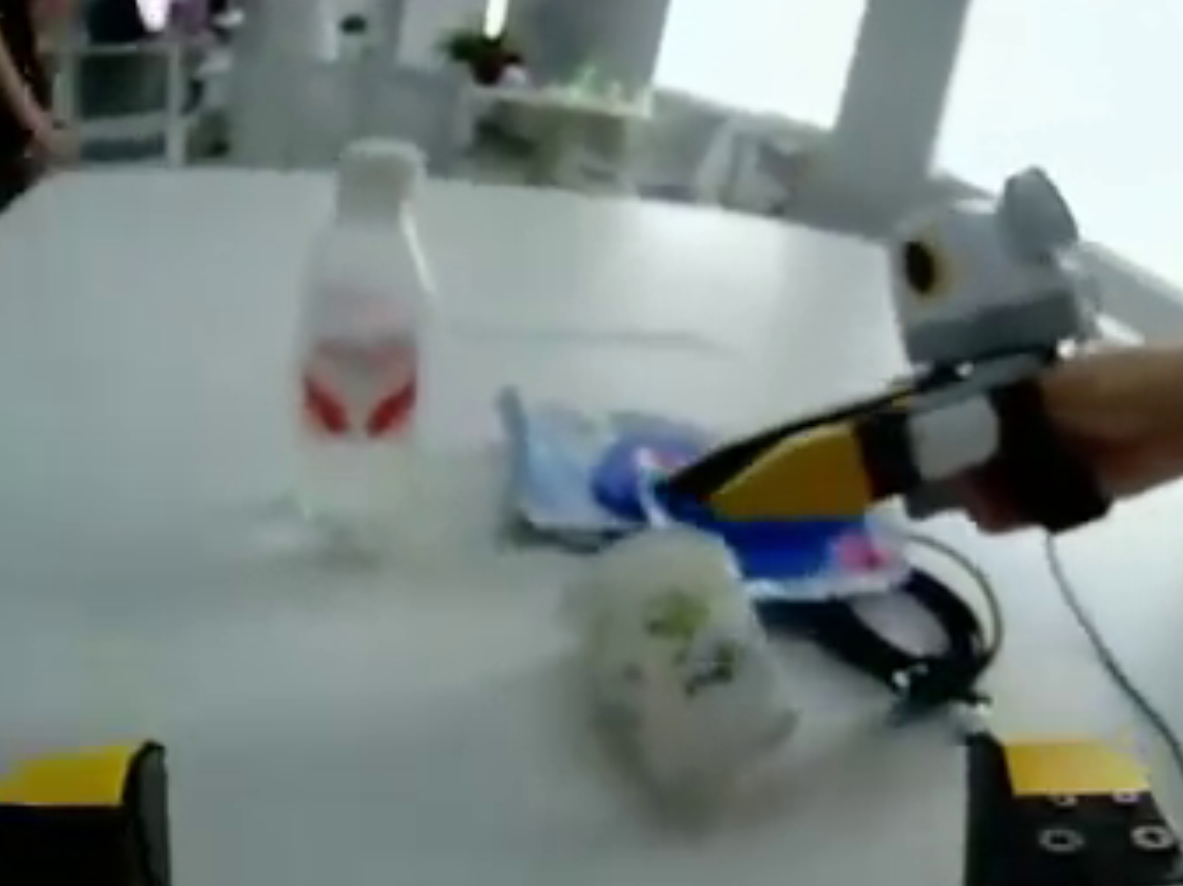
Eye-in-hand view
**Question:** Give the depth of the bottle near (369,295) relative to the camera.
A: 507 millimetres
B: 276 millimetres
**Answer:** B

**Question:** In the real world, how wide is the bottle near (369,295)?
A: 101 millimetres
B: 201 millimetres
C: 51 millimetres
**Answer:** C

